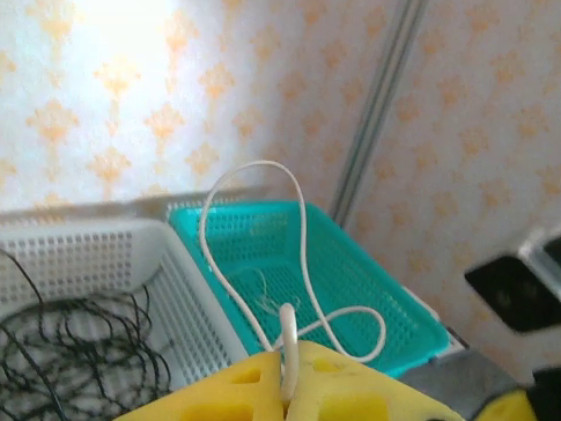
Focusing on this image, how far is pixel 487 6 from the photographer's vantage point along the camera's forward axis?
69.8cm

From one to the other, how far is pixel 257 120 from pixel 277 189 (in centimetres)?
15.7

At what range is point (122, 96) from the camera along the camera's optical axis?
0.578 metres

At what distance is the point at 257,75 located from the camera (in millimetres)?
688

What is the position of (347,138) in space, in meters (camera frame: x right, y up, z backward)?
(0.132, 0.142, -0.891)

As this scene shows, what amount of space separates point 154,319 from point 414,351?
0.326 metres

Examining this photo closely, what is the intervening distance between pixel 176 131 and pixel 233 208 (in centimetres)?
14.7

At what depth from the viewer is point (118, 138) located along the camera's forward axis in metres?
0.606

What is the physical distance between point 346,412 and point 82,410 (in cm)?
47.3

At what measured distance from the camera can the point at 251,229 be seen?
29.39 inches

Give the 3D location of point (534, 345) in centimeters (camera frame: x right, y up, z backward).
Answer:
(40.2, -21.3, -71.0)

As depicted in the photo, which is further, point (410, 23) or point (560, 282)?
point (410, 23)

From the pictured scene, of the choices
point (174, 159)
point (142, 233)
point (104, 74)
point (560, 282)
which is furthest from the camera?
point (174, 159)

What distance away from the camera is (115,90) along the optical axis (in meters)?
0.570

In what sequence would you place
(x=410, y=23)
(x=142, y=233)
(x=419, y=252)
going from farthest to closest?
(x=419, y=252)
(x=410, y=23)
(x=142, y=233)

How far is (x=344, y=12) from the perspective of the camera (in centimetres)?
72.2

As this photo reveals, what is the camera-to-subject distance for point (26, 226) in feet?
1.782

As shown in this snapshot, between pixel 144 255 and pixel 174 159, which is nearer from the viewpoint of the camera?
pixel 144 255

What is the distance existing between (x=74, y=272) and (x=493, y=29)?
27.83 inches

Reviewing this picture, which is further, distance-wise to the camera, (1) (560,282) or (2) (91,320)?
(2) (91,320)

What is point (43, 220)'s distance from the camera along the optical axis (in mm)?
599

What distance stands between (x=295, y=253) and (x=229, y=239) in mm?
127

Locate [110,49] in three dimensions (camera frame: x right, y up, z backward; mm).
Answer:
(-203, 193, -540)
